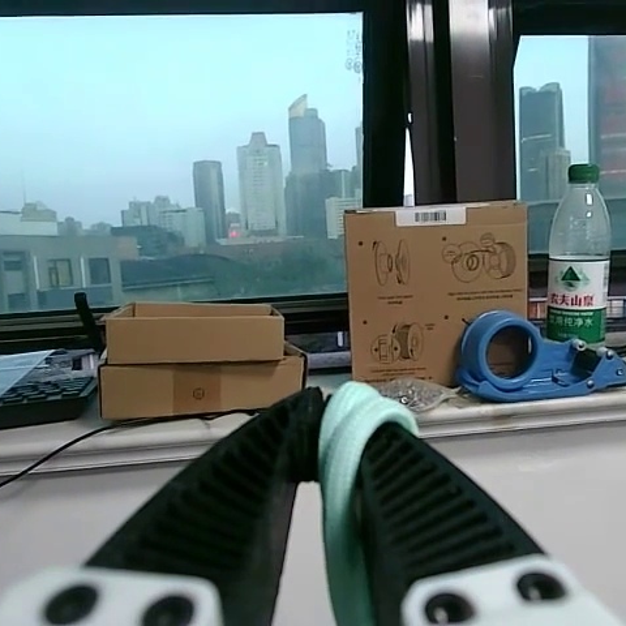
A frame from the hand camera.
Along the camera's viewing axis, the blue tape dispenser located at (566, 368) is 42.5 cm out.
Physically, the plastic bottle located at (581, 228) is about 13.1 cm in length.
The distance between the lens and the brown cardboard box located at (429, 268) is 43.4 cm.
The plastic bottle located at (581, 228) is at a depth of 44.3 cm.
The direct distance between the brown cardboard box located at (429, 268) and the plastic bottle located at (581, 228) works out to 11.8 cm.
